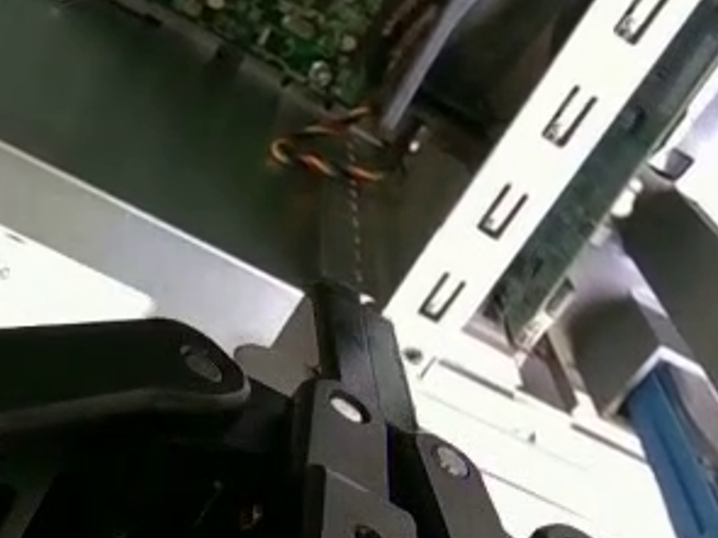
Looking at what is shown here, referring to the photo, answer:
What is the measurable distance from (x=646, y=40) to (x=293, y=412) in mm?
107

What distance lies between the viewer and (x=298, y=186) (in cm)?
27.8

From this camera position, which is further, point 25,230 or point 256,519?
point 25,230

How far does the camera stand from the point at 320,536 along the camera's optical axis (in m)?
0.086

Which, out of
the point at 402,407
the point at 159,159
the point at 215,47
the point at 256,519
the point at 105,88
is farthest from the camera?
the point at 215,47

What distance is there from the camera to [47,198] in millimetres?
208

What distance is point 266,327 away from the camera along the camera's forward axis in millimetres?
222

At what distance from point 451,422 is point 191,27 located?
164mm

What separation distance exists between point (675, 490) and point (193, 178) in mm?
194

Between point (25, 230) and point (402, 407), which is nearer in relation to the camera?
point (402, 407)

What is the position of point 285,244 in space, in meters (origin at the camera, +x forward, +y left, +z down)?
(0.237, 0.018, -0.006)

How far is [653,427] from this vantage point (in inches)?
13.80

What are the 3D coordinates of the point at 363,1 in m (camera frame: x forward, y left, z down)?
(0.333, -0.001, -0.089)

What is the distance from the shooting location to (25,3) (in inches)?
11.12

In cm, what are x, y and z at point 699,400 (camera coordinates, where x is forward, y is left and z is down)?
(36.5, -12.7, 5.0)

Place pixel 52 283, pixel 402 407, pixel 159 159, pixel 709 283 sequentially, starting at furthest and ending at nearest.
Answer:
1. pixel 709 283
2. pixel 159 159
3. pixel 52 283
4. pixel 402 407

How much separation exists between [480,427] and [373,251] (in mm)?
61

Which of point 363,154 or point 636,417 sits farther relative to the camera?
point 636,417

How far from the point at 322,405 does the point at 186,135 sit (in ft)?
0.534

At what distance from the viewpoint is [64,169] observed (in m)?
0.208

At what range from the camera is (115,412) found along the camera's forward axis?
3.75 inches

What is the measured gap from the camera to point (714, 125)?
11.32 inches

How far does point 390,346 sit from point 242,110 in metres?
0.177
